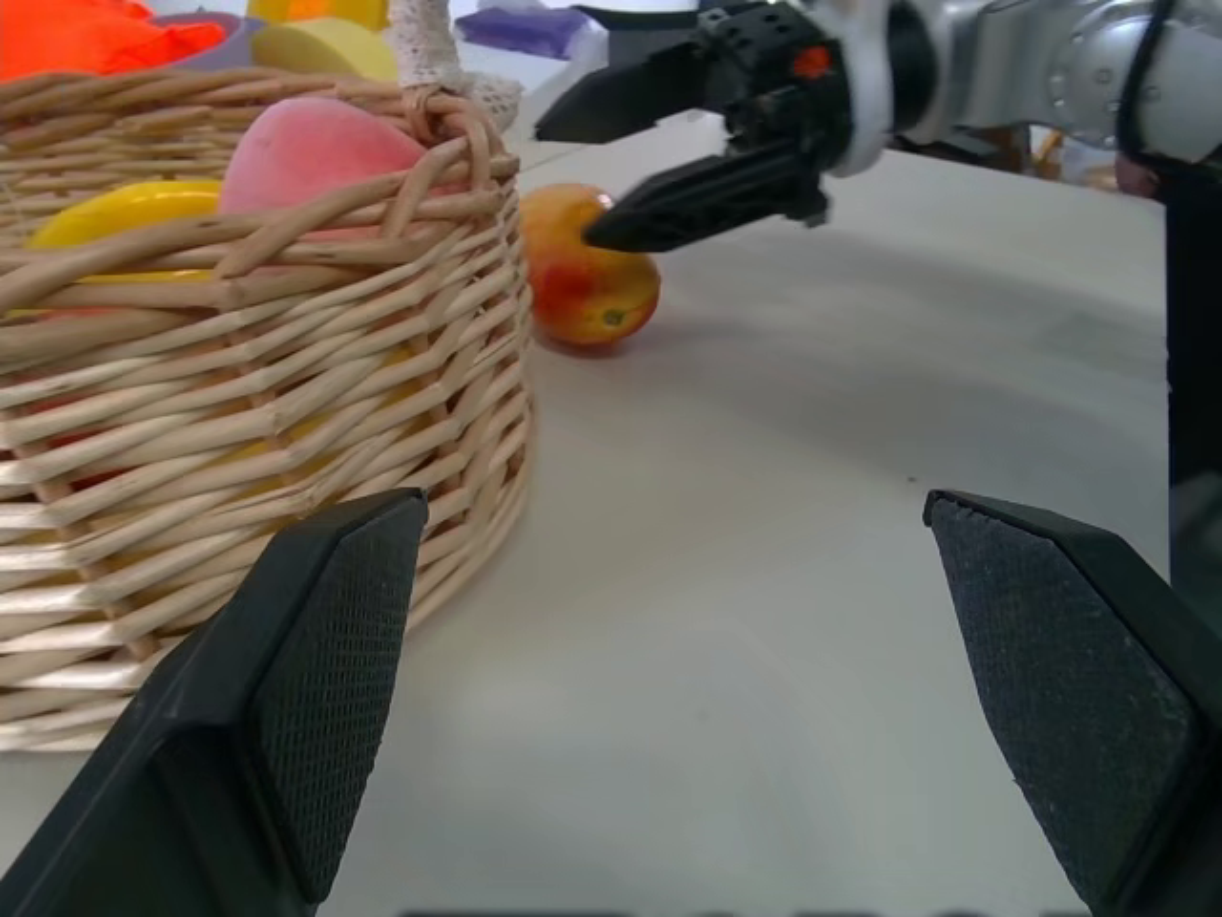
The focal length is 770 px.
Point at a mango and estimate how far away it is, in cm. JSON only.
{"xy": [587, 285], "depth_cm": 29.4}
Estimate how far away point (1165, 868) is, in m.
0.062
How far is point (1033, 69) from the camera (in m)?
0.277
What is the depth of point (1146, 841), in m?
0.063
